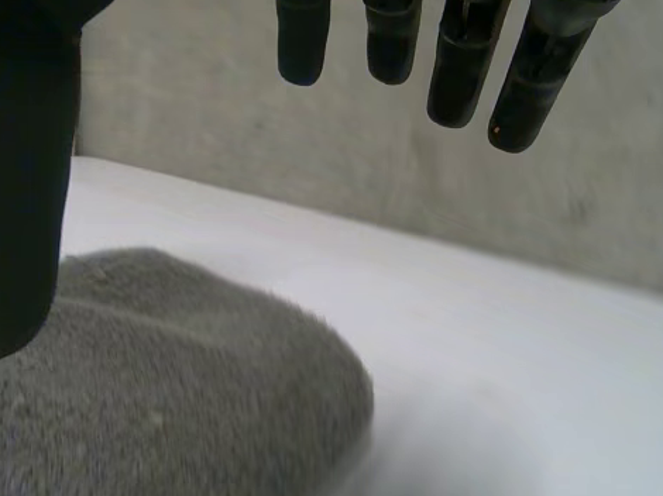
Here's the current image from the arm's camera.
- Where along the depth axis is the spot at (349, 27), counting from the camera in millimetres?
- 696 mm.
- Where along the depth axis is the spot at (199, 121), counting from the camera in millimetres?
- 820 mm.
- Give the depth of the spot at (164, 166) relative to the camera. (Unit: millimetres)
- 866 mm.
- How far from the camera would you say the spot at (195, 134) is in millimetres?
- 829 mm.
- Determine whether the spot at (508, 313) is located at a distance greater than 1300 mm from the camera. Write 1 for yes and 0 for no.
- 0
